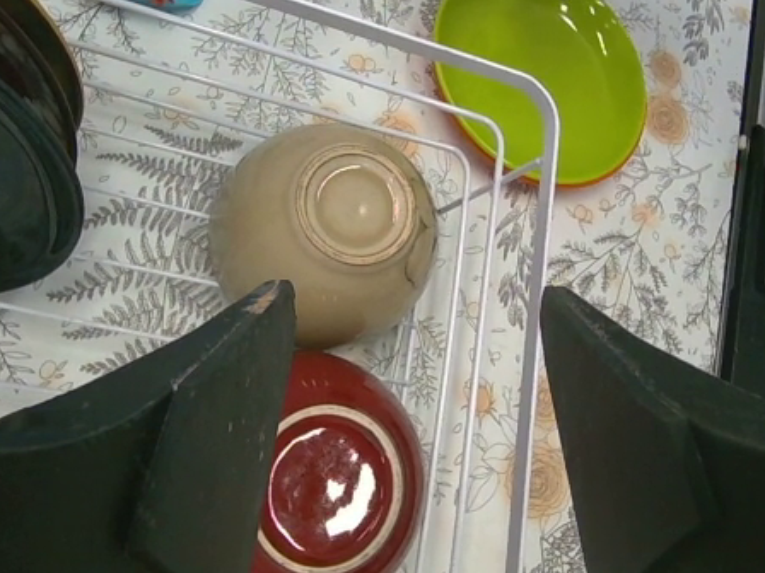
**Question:** Image-frame direction for moving the lime plate at (x=501, y=14) into line with the gripper: left or right?
**Answer:** left

**Question:** Hey, how would you shift the beige bowl at (x=323, y=210) so it ends up where the red bowl at (x=345, y=480) is? Use the camera's left/right, up/down and forward/back.
**Answer:** right 13 mm, down 100 mm, back 34 mm

**Question:** If the lime plate at (x=501, y=14) were slid to the beige bowl at (x=323, y=210), which way would it move in the image, down or up?
**Answer:** down

**Question:** Is the beige bowl at (x=323, y=210) a place that the lime plate at (x=501, y=14) reaches by moving closer to the camera or farther from the camera?
**Answer:** closer

